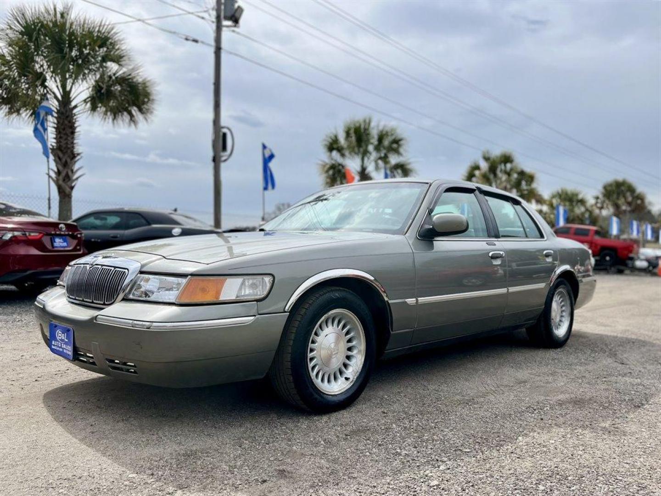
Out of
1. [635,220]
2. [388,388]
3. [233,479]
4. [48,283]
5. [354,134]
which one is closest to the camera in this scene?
[233,479]

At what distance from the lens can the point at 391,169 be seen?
21812mm

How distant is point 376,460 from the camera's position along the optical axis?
271 cm

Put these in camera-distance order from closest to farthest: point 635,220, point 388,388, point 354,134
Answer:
1. point 388,388
2. point 354,134
3. point 635,220

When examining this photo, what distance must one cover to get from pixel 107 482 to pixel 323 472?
0.94 meters

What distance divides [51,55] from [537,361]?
41.7 ft

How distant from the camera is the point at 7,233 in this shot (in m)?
6.77

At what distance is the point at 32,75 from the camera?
13062 mm

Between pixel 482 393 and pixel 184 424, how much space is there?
1985 millimetres

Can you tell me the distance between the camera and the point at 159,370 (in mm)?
2822

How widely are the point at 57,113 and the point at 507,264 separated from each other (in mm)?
12447

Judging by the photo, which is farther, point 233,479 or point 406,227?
point 406,227

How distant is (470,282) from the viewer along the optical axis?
420cm

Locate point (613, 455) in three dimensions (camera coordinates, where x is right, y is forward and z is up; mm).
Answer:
(1426, 2850, -1043)

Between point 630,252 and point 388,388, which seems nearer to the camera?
point 388,388

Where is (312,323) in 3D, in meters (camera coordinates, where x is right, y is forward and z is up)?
(-0.10, 3.15, -0.42)

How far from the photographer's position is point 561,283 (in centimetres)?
559

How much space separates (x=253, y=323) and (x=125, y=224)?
7.38 meters

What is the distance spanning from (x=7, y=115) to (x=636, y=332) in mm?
13739

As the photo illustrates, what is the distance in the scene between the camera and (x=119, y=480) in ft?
8.04

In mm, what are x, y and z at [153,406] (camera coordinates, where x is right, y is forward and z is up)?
(-1060, 3385, -945)

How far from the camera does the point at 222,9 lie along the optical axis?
15.9 metres

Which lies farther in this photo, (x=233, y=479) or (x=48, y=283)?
(x=48, y=283)
